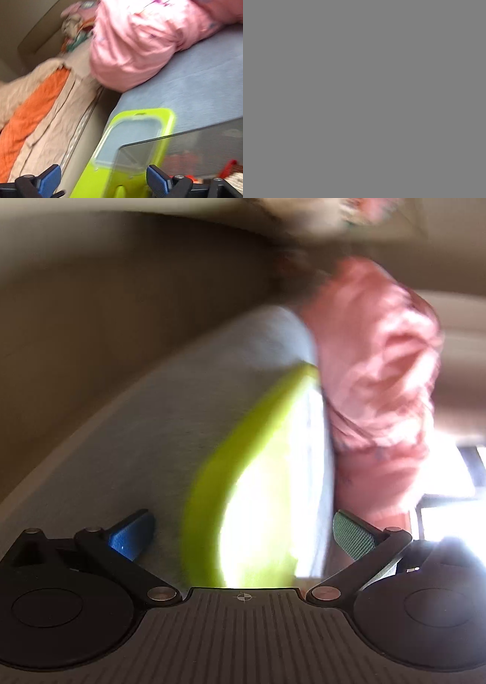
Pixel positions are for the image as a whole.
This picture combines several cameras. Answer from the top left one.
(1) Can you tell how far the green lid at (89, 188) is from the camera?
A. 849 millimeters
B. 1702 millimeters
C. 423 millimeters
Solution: C
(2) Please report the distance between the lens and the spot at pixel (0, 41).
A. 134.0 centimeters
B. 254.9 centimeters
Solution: B
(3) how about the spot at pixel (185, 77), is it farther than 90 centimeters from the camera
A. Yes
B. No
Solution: B
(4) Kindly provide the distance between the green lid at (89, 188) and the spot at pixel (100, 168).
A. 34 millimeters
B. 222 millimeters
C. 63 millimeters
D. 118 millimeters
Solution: C
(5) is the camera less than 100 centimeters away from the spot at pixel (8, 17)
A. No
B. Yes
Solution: A
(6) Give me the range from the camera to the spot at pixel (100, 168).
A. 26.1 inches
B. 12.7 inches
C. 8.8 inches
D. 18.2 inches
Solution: D
